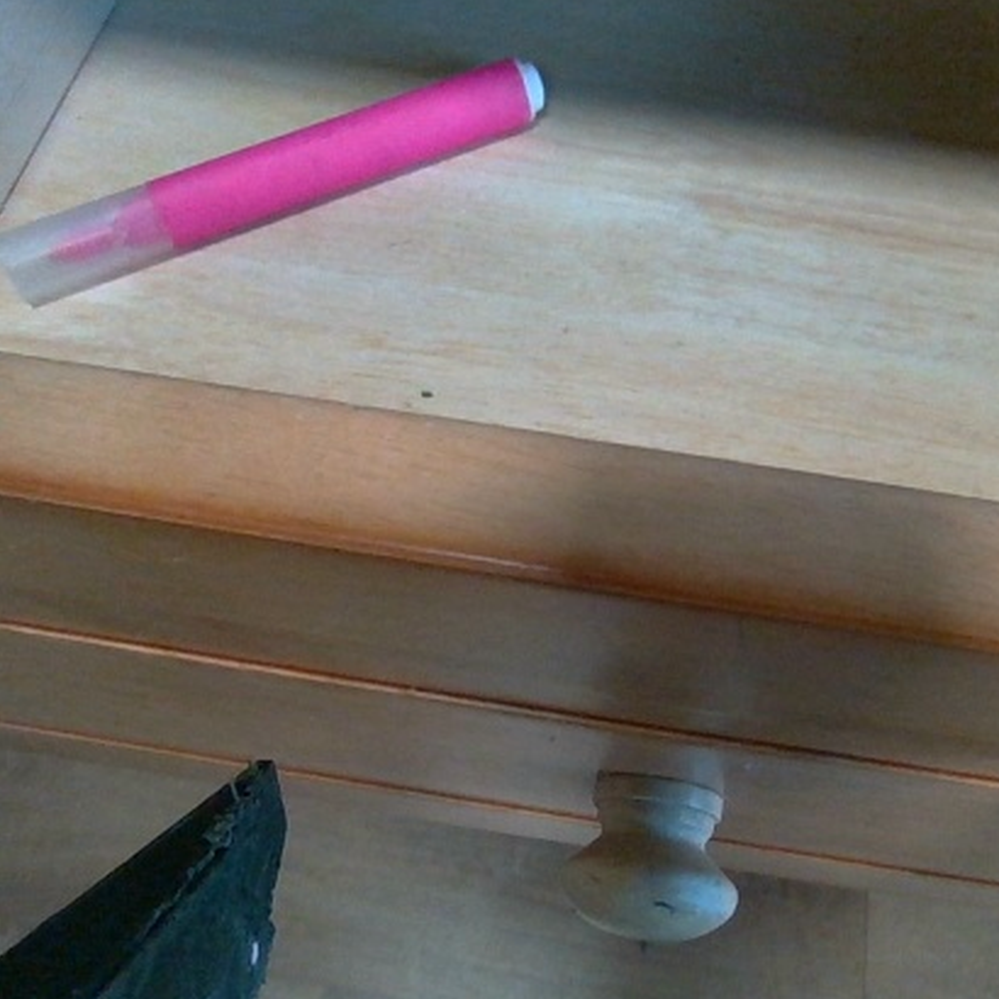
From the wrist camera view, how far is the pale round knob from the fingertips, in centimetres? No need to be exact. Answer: Approximately 2 cm.
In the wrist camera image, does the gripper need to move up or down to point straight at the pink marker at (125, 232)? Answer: Up.
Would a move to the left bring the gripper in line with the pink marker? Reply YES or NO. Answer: YES.
